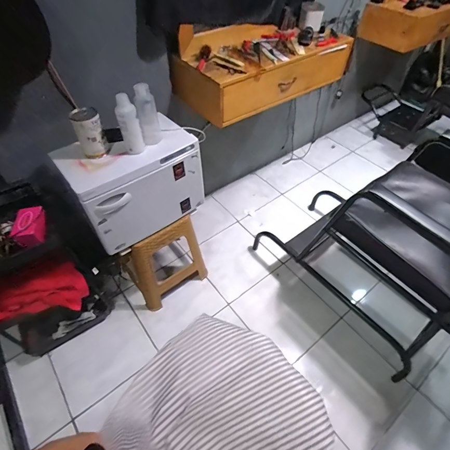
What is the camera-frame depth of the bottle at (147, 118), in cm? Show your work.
Edges: (140, 82), (155, 144)
Physical size across the line of sight ≈ 21.6 cm
Size in pixels = √((155 - 140)² + (144 - 82)²) = 64 px
Focal length ≈ 290 px
Distance = focal length × physical size / size in pixels = 290 × 21.6 / 64 = 97.9 cm
